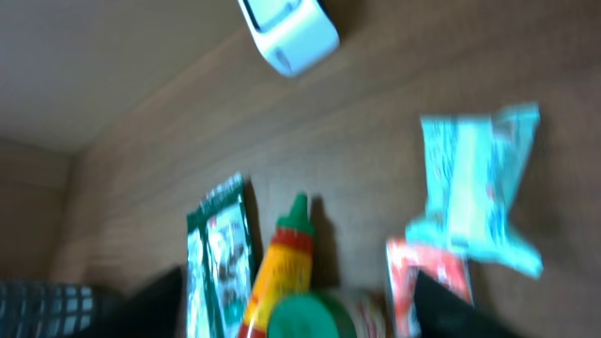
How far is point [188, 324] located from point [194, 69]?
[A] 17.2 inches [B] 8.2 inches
A
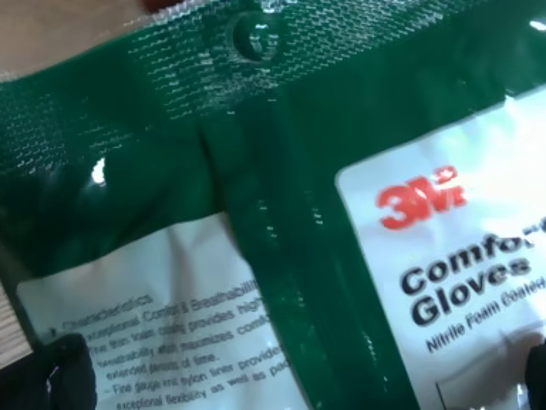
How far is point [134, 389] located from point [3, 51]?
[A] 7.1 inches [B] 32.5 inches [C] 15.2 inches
C
